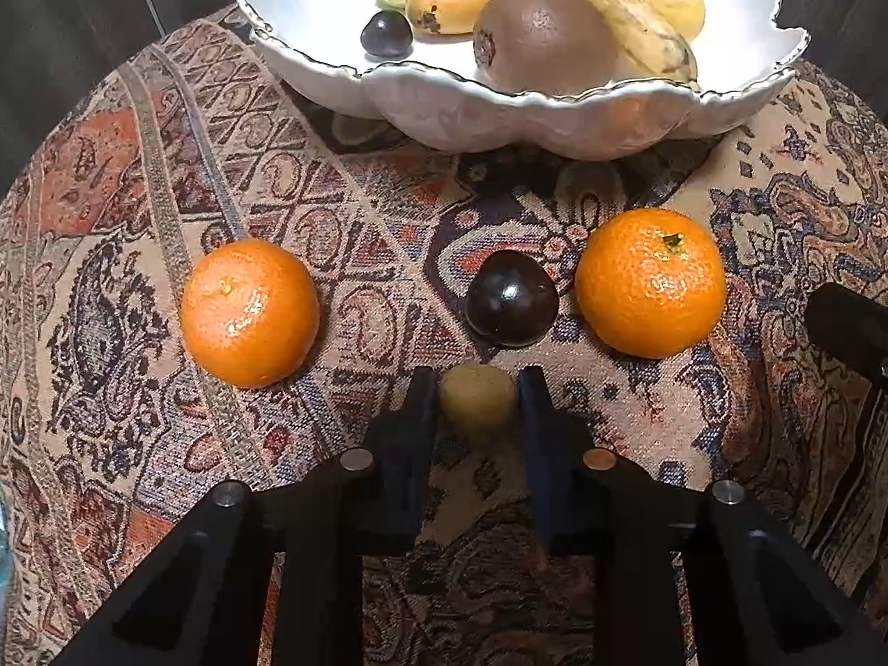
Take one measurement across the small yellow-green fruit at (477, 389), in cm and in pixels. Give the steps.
True size ≈ 2.0 cm
Endpoints: (476, 362), (479, 436)
Size in pixels = sqrt((479 - 476)^2 + (436 - 362)^2) = 74 px
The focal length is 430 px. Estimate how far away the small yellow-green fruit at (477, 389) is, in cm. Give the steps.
Distance from the camera = focal length * true size / size in pixels = 430 * 2.0 / 74 = 11.6 cm
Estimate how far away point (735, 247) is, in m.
0.153
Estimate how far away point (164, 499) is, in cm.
9.8
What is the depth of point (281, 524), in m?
0.065
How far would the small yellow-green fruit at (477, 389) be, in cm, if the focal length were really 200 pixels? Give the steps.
Distance from the camera = focal length * true size / size in pixels = 200 * 2.0 / 74 = 5.4 cm
